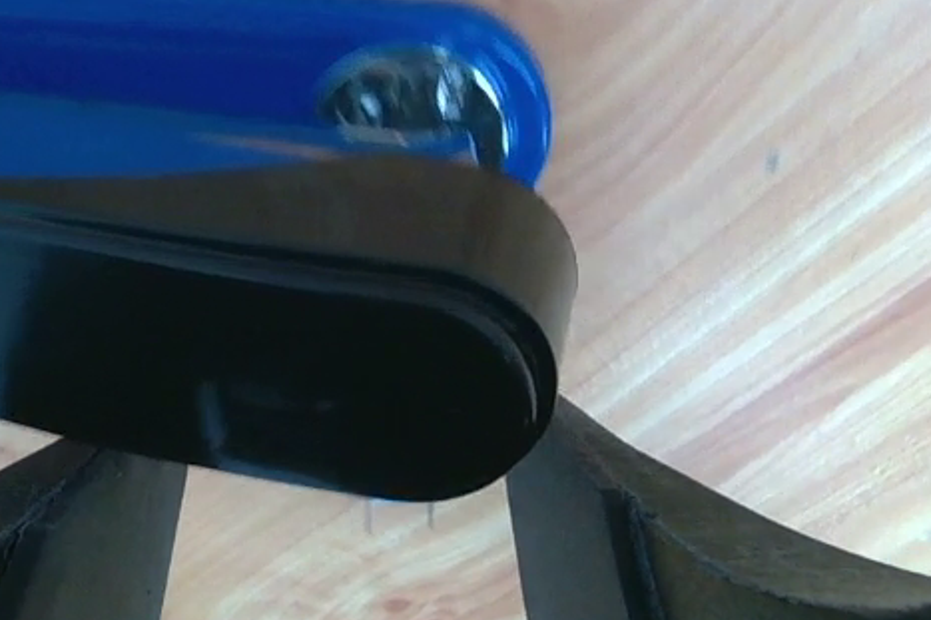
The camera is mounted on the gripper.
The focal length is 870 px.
gap fingertips the stapler at (x=92, y=48) ... 6.9 cm
